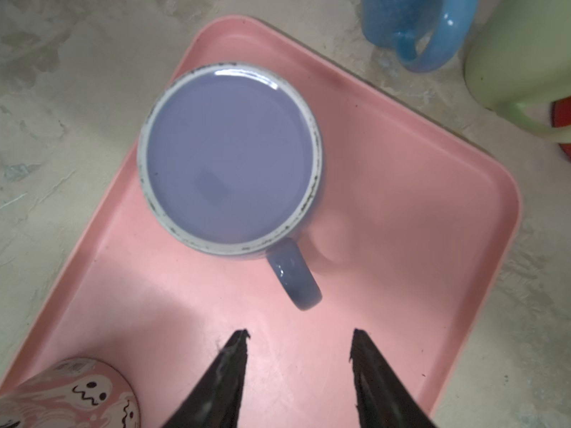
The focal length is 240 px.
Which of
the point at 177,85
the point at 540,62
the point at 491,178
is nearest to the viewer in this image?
the point at 177,85

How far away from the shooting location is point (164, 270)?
0.184 m

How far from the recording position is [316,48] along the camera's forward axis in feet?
0.620

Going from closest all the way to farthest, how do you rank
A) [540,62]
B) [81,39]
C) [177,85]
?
[177,85] < [540,62] < [81,39]

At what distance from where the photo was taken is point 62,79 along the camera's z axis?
0.643ft

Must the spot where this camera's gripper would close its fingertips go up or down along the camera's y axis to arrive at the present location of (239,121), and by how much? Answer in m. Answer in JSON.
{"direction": "up", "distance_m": 0.085}

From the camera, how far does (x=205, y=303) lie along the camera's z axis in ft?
0.597

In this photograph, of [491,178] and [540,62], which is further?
[491,178]

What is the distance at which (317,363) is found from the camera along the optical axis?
0.177 meters

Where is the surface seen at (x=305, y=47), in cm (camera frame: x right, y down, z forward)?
(1.7, -12.4, 18.9)

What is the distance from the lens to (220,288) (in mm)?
182

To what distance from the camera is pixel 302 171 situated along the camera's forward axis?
9.7 centimetres

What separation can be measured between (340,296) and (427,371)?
0.082m

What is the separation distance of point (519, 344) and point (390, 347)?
101 mm

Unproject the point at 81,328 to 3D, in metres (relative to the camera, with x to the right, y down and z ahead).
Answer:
(-0.147, 0.078, 0.186)

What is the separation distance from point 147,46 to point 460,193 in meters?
0.266

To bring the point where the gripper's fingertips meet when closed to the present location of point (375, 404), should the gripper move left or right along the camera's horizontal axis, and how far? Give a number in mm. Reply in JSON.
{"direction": "right", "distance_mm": 21}

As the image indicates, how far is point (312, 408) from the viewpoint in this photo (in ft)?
0.576

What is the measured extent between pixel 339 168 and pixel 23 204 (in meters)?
0.240

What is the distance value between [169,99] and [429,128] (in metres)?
0.169

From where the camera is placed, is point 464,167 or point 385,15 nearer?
point 385,15

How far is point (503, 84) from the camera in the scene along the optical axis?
15.1cm

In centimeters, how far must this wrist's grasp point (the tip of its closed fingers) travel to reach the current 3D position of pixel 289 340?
9.1

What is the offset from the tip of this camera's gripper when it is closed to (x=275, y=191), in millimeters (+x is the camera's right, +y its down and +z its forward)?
(-9, -58, 3)

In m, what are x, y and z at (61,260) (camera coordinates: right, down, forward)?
(-0.166, 0.032, 0.191)

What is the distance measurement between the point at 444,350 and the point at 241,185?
18.5cm

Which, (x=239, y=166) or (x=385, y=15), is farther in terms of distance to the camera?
(x=385, y=15)
